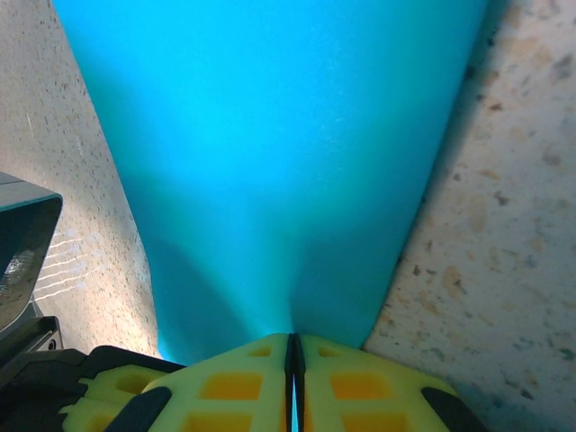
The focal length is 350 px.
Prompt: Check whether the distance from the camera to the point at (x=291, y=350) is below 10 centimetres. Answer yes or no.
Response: yes

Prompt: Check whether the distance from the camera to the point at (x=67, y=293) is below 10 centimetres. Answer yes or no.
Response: no

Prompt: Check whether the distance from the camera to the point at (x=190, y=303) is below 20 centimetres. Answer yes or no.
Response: yes

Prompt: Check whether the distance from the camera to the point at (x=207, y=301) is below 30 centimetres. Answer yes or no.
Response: yes

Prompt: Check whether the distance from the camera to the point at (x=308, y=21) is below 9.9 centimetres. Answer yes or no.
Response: yes

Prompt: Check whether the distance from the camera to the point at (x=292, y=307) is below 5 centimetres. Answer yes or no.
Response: no

